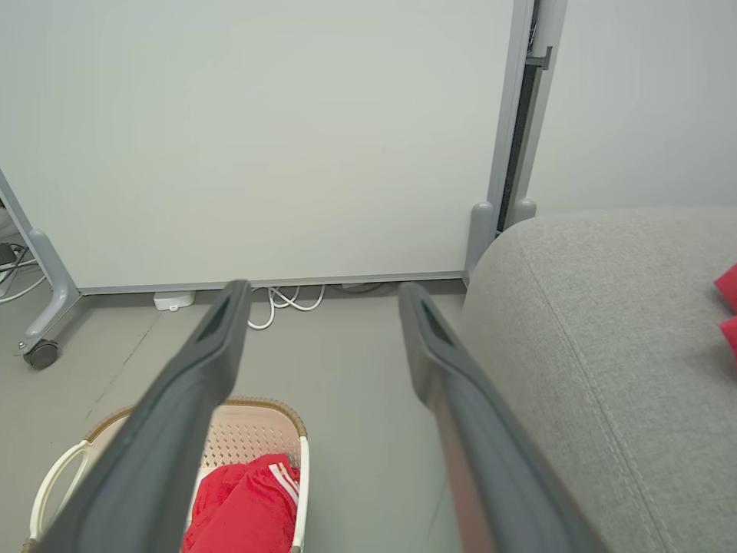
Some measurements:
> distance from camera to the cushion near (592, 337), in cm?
30.9 cm
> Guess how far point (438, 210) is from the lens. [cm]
75.0 cm
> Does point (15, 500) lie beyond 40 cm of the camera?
yes
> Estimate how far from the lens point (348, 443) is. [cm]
60.2 cm
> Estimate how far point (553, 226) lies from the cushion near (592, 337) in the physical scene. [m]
0.183 m
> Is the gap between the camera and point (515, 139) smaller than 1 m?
yes
